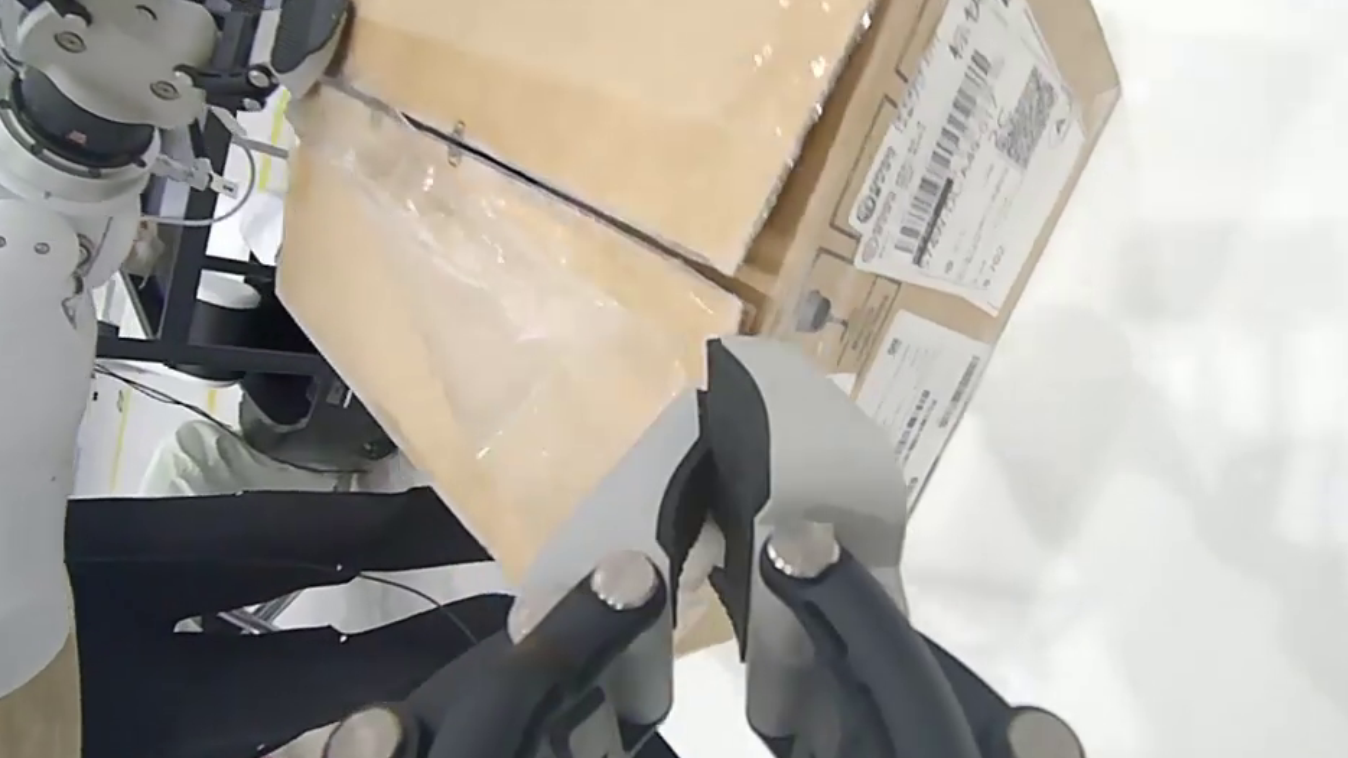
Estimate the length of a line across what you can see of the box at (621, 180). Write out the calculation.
Physical span ≈ 39.0 cm
Opposite edges: (286, 233), (1115, 103)
Span in the image = √((1115 - 286)² + (233 - 103)²) = 839 px
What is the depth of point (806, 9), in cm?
16.5
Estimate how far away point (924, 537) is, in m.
0.312
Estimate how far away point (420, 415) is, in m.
0.261
